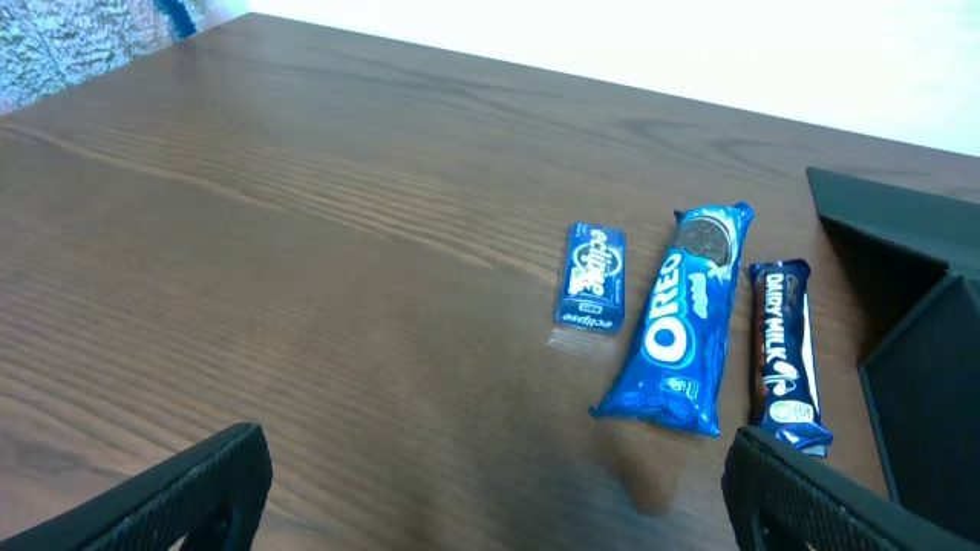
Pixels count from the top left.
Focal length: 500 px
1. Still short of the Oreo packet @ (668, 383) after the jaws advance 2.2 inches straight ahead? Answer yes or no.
Yes
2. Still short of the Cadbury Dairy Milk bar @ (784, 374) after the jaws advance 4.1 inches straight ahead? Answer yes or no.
Yes
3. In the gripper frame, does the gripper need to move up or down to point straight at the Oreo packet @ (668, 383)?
In the gripper frame, the vertical direction toward the Oreo packet @ (668, 383) is down.
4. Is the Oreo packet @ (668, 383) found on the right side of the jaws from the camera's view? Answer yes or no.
Yes
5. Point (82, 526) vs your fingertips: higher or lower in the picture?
In the picture, point (82, 526) appears lower than the fingertips.
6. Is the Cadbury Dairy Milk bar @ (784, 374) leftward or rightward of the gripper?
The Cadbury Dairy Milk bar @ (784, 374)? right.
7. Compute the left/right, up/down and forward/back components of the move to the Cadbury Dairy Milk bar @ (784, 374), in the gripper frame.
Shift 6.0 inches to the right, 3.4 inches down and 5.4 inches forward.
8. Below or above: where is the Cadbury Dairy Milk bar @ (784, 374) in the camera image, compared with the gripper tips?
In the camera image, the Cadbury Dairy Milk bar @ (784, 374) is above the gripper tips.
